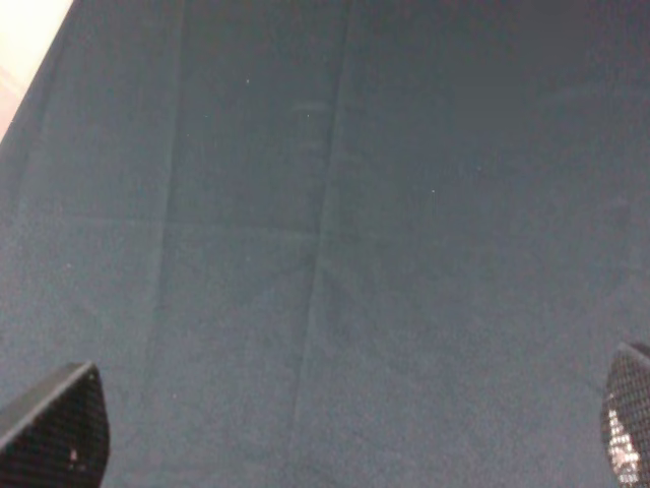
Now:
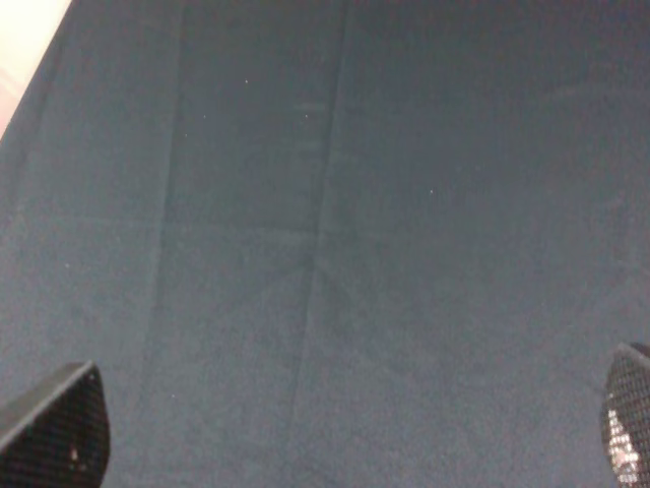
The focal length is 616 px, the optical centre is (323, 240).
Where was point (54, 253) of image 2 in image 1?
[56, 253]
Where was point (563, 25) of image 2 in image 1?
[566, 25]
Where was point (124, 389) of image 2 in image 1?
[126, 389]
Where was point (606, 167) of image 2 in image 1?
[609, 167]
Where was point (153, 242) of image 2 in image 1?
[155, 242]
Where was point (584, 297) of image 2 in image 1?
[586, 297]
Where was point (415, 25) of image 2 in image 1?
[418, 25]
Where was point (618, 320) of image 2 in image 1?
[620, 321]
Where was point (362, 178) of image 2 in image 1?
[364, 178]
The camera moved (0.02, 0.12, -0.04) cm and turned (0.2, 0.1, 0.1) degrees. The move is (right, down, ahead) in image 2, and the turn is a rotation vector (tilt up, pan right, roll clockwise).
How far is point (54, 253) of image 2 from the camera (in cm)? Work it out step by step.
In image 1: (56, 253)
Lens distortion: small
Corrected for the turn = (56, 253) rotated by (-0.2, -0.1, -0.1) degrees = (55, 256)
Shift in y = 256 - 253 = 3 px, too small to triangulate
Depth by eye ≈ 39.3 cm
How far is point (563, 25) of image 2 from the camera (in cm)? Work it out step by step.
In image 1: (566, 25)
Lens distortion: small
Corrected for the turn = (566, 25) rotated by (-0.2, -0.1, -0.1) degrees = (564, 27)
Shift in y = 27 - 25 = 2 px, too small to triangulate
Depth by eye ≈ 53.1 cm
